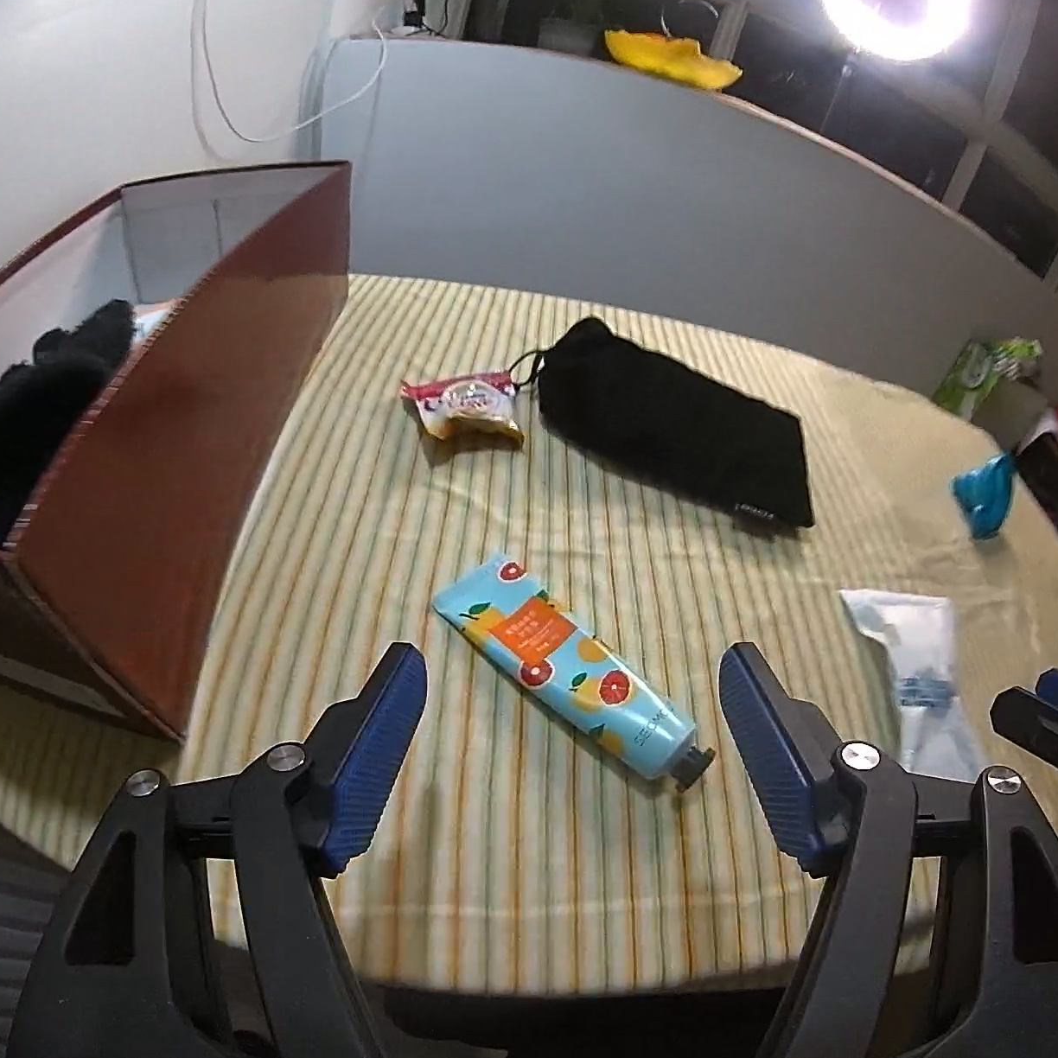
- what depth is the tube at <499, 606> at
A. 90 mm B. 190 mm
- B
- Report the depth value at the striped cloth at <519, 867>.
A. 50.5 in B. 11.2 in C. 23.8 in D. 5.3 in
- D
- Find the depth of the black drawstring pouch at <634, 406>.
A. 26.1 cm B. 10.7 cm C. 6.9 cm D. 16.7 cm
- A
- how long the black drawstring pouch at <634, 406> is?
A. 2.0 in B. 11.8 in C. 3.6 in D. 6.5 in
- D
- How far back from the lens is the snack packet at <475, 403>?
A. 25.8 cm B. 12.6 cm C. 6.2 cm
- A
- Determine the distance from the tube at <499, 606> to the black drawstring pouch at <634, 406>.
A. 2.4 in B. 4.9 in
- B
